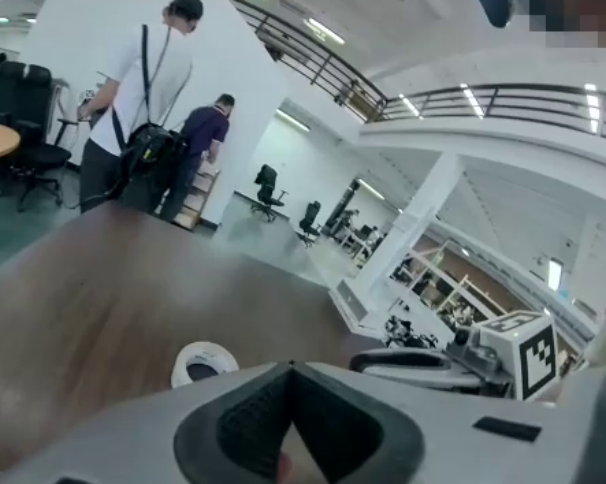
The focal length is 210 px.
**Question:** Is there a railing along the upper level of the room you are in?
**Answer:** Yes, there is.

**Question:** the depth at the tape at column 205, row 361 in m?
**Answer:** It's roughly 0.32 metres from the lens.

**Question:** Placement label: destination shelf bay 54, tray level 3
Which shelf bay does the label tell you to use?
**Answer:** The label says to use shelf bay 54.

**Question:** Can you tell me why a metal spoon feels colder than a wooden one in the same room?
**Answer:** Metal conducts heat away from your hand faster than wood does, so it feels colder even at the same temperature.

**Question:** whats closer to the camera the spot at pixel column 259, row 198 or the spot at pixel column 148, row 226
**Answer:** That would be the spot at pixel column 148, row 226.

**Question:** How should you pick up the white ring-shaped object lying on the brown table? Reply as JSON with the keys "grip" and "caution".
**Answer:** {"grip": "Close the jaws gently on opposite outer sides, or pinch one wall of the ring", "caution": "Avoid squeezing hard enough to crush it or letting it roll off the table"}

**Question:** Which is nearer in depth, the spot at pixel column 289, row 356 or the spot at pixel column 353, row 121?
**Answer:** The spot at pixel column 289, row 356, it seems.

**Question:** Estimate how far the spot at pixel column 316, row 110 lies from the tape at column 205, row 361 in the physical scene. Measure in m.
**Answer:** Around 4.75 metres, point to point.

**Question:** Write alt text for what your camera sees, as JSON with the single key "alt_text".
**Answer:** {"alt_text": "Tilted wide-angle view from a gripper over a brown tabletop, with two people facing away in a bright white indoor space"}

